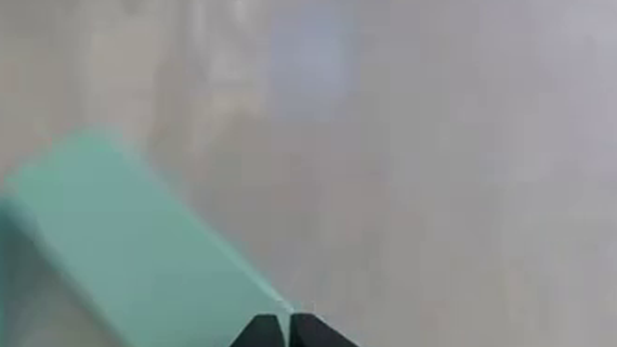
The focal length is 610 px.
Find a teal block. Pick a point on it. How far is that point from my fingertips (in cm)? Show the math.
Where the fingertips would meet: at (296, 346), depth ≈ 10.9 cm
Teal block: at (173, 288), depth ≈ 12.1 cm
Ahead = object depth - fingertip depth = 12.1 - 10.9 = 1.2 cm
Right of the fingertips ≈ -2.3 cm
Down from the fingertips ≈ -1.0 cm
Straight-line distance = √(ahead² + right² + down²) = √(1.2² + (-2.3)² + (-1.0)²) = 2.8 cm
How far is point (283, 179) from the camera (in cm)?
15.8
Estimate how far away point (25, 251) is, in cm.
15.1
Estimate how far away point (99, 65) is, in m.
0.191
